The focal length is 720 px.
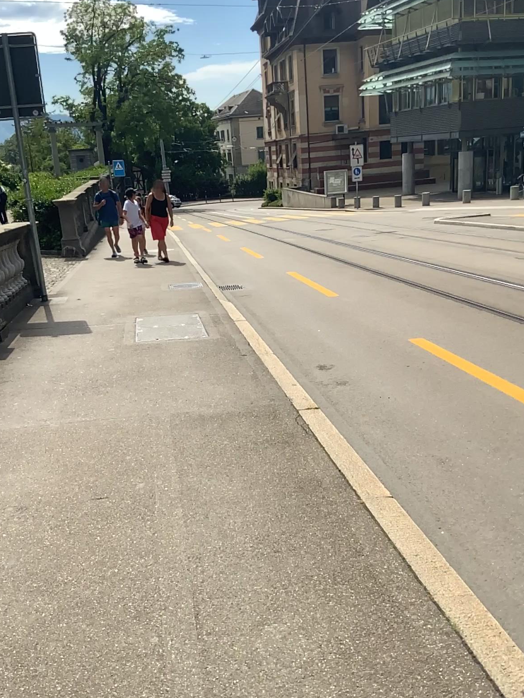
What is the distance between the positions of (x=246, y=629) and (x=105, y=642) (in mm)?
467

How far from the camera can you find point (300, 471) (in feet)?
12.1

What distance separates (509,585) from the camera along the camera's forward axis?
2.74 m

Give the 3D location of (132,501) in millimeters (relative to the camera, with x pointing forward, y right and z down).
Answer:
(3406, -618, 729)

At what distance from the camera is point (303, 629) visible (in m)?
2.38

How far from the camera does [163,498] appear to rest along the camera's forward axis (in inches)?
135

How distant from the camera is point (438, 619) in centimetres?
241

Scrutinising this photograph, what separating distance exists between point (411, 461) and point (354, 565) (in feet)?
4.02

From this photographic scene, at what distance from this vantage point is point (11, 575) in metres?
2.78

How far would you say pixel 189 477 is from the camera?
367 cm

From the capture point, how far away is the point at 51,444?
422 cm

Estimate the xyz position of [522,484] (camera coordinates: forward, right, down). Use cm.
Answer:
(363, 132, 69)

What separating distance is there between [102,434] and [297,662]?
2448 millimetres

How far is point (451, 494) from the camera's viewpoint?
11.5 feet

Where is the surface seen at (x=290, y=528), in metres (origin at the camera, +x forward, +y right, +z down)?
(3.08, 0.12, 0.77)
